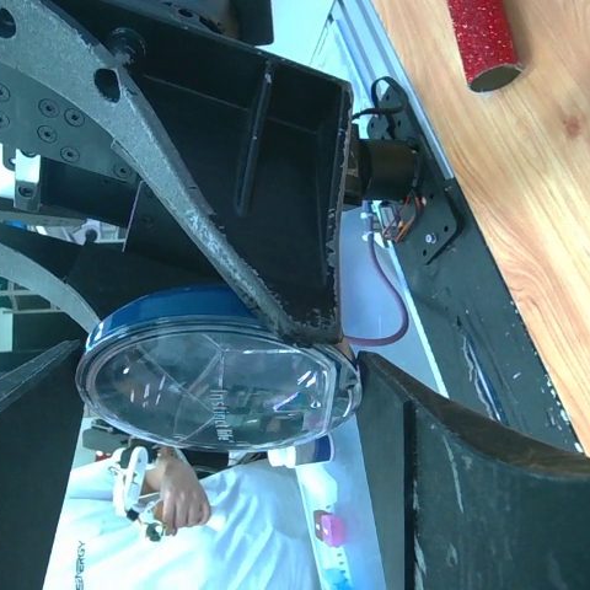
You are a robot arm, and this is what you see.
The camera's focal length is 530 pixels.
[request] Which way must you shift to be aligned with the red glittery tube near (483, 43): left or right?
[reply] Looks like right.
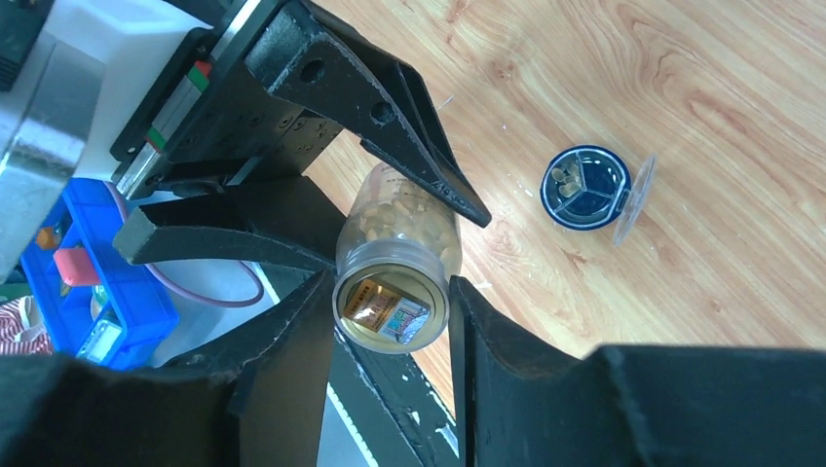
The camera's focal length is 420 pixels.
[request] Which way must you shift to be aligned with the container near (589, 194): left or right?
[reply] Looks like right.
